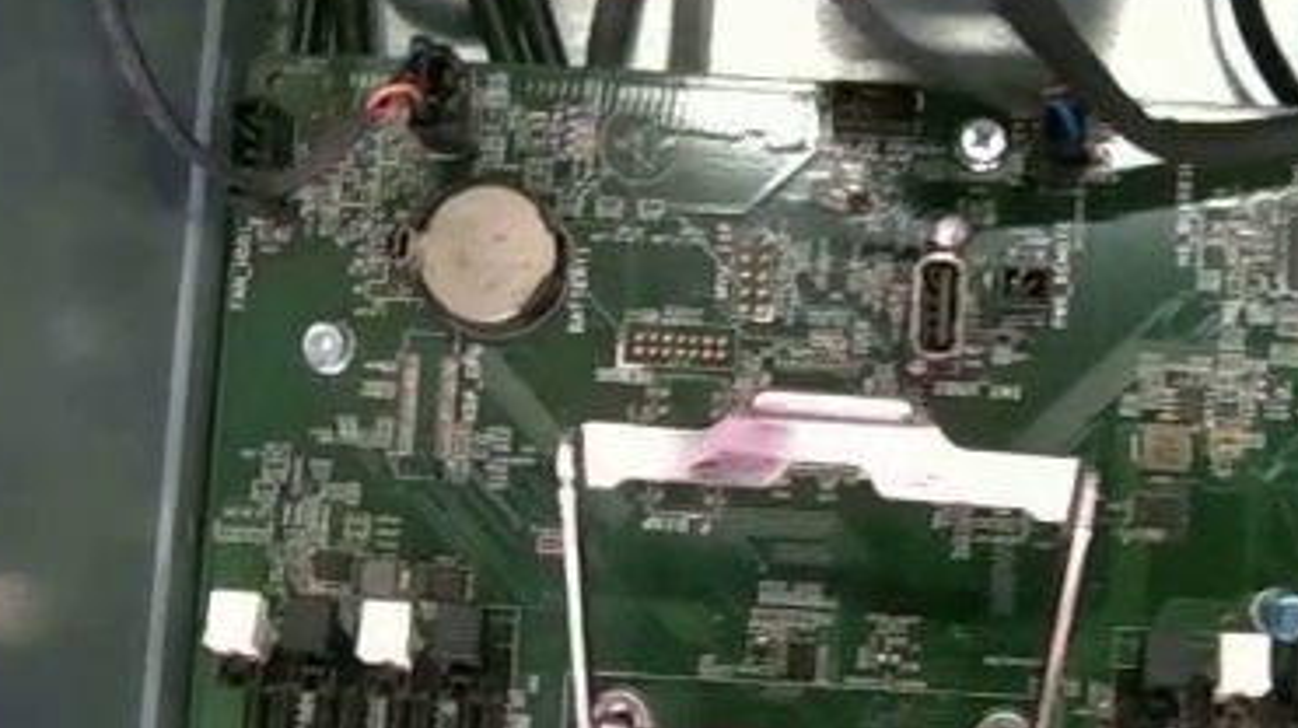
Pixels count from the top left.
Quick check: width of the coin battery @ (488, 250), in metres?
0.023 metres
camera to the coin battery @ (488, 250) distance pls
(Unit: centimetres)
19.9 centimetres
